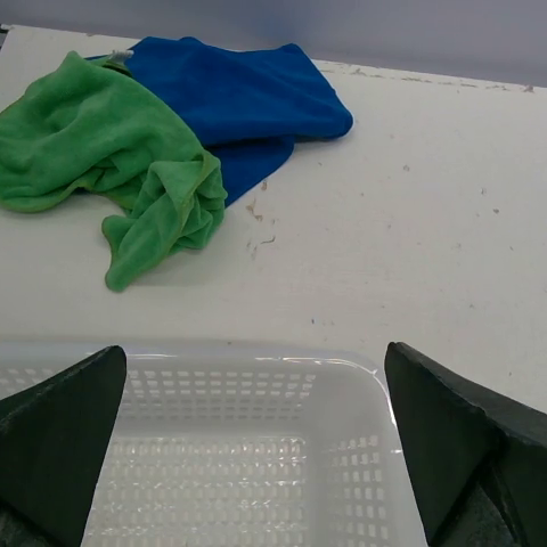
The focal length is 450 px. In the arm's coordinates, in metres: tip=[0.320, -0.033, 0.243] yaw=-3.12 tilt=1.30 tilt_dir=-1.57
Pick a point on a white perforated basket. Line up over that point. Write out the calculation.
White perforated basket: pixel (242, 447)
Spot straight below the gripper: (239, 434)
Error right in the picture ≈ 0.002 m
Error up in the picture ≈ -0.010 m
Picture right, in the arm's axes = (cos(yaw), sin(yaw)) = (cos(-3.12), sin(-3.12)) = (-1.000, -0.022)
Picture up, in the arm's axes = (-sin(yaw), cos(yaw)) = (0.022, -1.000)
Move = error right × picture right + error up × picture up = 0.002 × (-1.000, -0.022) + (-0.010) × (0.022, -1.000) = (-0.002, 0.010) m
Goal = tip + move = (0.320, -0.033) + (-0.002, 0.010) = (0.318, -0.023) m
Length of the move = √((-0.002)² + 0.010²) = 0.010 m
Lined up to begin with (within 0.02 m)? 0.010 < 0.02, so yes
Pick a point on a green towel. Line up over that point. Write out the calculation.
Green towel: pixel (84, 130)
Spot straight below the gripper: (239, 434)
Error right in the picture ≈ -0.144 m
Error up in the picture ≈ 0.236 m
Picture right, in the arm's axes = (cos(yaw), sin(yaw)) = (cos(-3.12), sin(-3.12)) = (-1.000, -0.022)
Picture up, in the arm's axes = (-sin(yaw), cos(yaw)) = (0.022, -1.000)
Move = error right × picture right + error up × picture up = -0.144 × (-1.000, -0.022) + 0.236 × (0.022, -1.000) = (0.149, -0.233) m
Goal = tip + move = (0.320, -0.033) + (0.149, -0.233) = (0.469, -0.266) m
Length of the move = √(0.149² + (-0.233)²) = 0.277 m
Lined up to begin with (within 0.02 m)? 0.277 ≥ 0.02, so no
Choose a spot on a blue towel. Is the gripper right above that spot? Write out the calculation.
Blue towel: pixel (246, 103)
Spot straight below the gripper: (239, 434)
Error right in the picture ≈ -0.007 m
Error up in the picture ≈ 0.327 m
Picture right, in the arm's axes = (cos(yaw), sin(yaw)) = (cos(-3.12), sin(-3.12)) = (-1.000, -0.022)
Picture up, in the arm's axes = (-sin(yaw), cos(yaw)) = (0.022, -1.000)
Move = error right × picture right + error up × picture up = -0.007 × (-1.000, -0.022) + 0.327 × (0.022, -1.000) = (0.014, -0.327) m
Goal = tip + move = (0.320, -0.033) + (0.014, -0.327) = (0.334, -0.360) m
Length of the move = √(0.014² + (-0.327)²) = 0.327 m
Lined up (within 0.02 m)? 0.327 ≥ 0.02, so no
